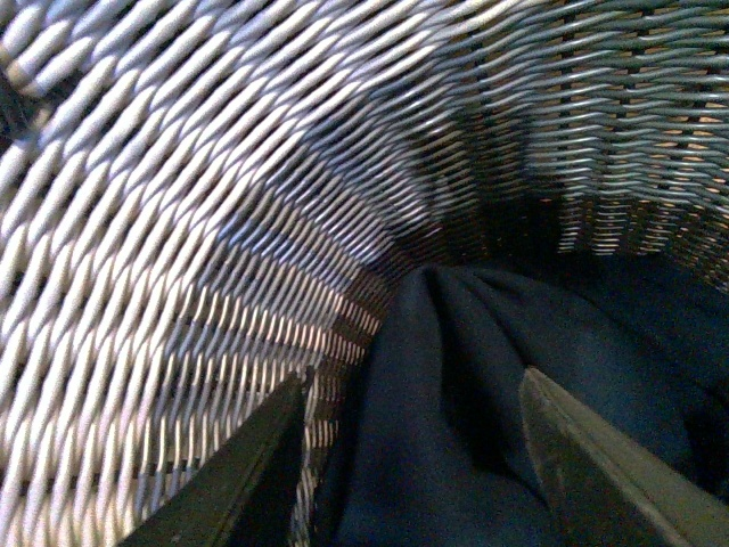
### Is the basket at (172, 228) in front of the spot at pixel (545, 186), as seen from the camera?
Yes.

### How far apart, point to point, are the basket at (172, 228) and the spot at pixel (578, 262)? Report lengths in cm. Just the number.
27.2

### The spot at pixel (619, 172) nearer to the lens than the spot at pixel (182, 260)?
No.

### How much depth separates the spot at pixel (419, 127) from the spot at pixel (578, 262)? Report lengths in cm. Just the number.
8.2

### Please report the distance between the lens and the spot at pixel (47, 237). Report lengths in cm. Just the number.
15.7

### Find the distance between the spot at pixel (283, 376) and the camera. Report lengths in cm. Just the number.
27.7

